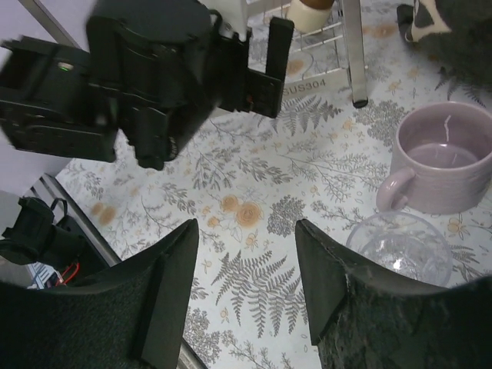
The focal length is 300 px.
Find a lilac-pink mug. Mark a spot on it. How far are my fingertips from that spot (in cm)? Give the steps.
Where the fingertips would meet: pixel (247, 225), depth ~ 14.9 cm
Lilac-pink mug: pixel (441, 161), depth ~ 37.1 cm
Ahead = object depth - fingertip depth = 37.1 - 14.9 = 22.2 cm
Right of the fingertips ~ 24.1 cm
Down from the fingertips ~ -5.2 cm
Total distance = sqrt(ahead**2 + right**2 + down**2) = sqrt(22.2**2 + 24.1**2 + (-5.2)**2) = 33.2 cm
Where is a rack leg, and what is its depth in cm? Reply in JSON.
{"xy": [354, 69], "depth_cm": 41.6}
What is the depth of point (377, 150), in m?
0.417
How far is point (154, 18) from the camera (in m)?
0.173
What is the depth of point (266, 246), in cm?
40.7
